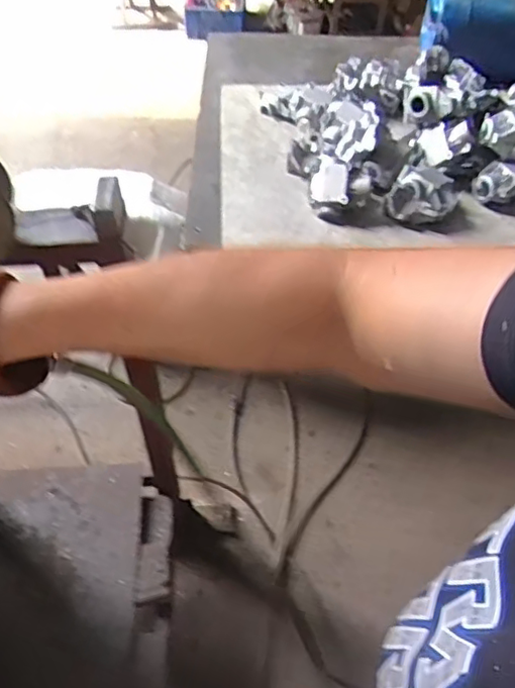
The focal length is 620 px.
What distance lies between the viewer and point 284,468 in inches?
58.58

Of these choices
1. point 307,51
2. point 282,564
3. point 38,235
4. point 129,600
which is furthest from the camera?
point 307,51

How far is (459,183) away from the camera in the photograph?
1710 mm

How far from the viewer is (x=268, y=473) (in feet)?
4.874

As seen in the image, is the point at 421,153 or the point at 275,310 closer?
the point at 275,310

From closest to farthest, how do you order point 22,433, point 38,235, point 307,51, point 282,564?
point 38,235 → point 282,564 → point 22,433 → point 307,51

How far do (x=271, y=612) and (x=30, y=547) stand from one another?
1.741ft

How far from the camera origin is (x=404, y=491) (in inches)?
58.99

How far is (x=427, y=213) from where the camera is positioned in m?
1.617

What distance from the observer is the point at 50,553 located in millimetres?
1200

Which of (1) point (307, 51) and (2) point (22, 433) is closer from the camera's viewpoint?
(2) point (22, 433)

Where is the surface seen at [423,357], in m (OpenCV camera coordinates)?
(0.086, 0.008, 0.323)

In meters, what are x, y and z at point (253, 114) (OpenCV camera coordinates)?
(-0.011, -0.670, 1.932)

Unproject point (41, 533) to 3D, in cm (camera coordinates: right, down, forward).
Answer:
(-43.8, 38.6, 122.2)

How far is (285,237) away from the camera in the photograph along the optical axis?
5.191 ft

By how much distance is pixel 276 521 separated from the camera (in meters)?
1.487

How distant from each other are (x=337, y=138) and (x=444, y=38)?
1.752 ft

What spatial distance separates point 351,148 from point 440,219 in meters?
0.316

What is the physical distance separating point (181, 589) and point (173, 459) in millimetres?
301

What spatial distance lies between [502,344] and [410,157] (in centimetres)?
155.2

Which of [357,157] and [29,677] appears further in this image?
[357,157]

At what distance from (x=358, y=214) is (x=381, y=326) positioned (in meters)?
1.325

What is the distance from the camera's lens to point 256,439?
146.9cm
